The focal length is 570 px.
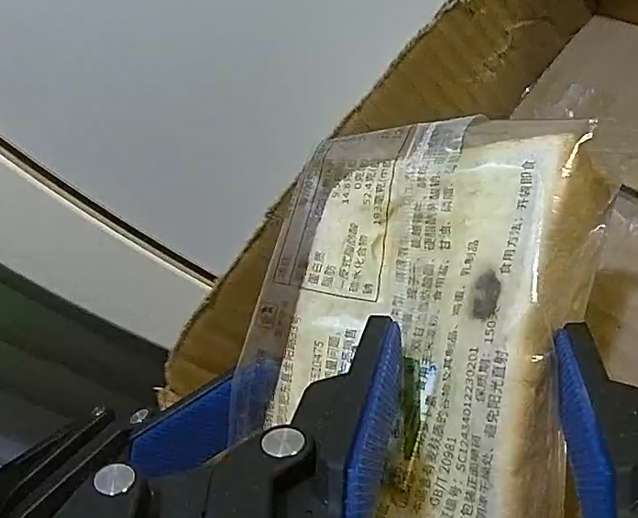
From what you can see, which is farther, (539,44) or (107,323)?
(107,323)

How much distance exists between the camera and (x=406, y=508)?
0.111 metres

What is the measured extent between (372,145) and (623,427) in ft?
0.311

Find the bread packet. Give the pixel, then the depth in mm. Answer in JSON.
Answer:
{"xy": [457, 340], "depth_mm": 114}

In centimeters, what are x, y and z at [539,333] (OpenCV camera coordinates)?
(4.3, 1.5, 10.5)

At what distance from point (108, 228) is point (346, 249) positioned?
141mm

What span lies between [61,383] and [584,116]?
0.378 m

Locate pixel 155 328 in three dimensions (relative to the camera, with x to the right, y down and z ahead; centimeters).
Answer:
(-8.1, 3.4, 26.7)

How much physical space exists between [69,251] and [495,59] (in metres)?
0.199

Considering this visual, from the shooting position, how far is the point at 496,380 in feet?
0.347

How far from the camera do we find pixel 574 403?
0.292 feet

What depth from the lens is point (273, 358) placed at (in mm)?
154

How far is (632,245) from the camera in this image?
173 millimetres

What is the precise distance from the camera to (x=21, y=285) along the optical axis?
220 mm

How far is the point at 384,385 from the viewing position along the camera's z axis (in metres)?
0.101

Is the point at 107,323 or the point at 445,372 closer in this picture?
the point at 445,372

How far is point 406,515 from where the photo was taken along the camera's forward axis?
111 mm

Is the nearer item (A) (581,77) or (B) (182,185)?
(A) (581,77)
